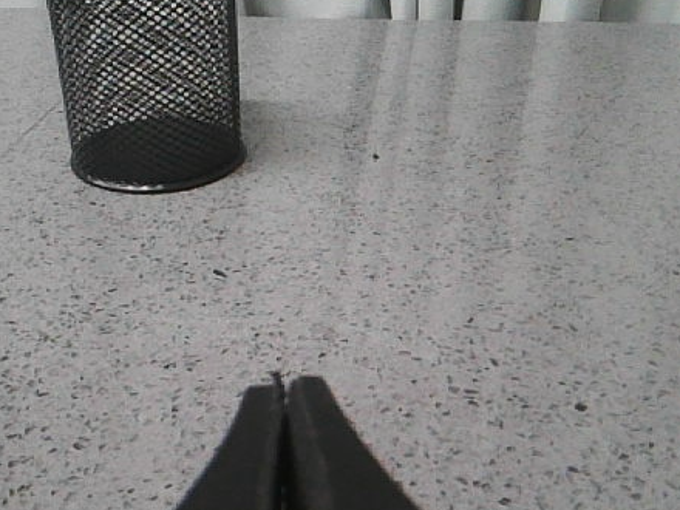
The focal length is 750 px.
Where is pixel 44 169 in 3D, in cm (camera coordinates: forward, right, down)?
(34.2, -13.7, -4.0)

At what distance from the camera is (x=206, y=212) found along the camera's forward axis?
31.0 cm

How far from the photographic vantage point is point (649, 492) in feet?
0.637

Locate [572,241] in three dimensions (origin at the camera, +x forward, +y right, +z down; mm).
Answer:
(296, 88, -5)

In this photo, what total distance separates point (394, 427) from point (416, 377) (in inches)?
0.86

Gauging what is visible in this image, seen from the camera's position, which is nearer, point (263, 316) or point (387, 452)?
point (387, 452)

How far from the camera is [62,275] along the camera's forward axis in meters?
0.266

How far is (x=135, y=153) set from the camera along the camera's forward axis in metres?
0.326

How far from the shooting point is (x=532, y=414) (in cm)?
21.5

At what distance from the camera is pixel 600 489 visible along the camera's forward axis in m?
0.194

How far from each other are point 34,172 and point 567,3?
428 mm

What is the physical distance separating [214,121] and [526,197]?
14.1 centimetres

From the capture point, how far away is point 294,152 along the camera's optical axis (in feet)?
1.196

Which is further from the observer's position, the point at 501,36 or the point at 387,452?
the point at 501,36

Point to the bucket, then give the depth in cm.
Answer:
(142,56), 30.6 cm

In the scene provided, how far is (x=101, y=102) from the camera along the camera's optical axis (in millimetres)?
319

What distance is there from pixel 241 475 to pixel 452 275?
19.6 centimetres

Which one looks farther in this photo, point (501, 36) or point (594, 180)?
point (501, 36)
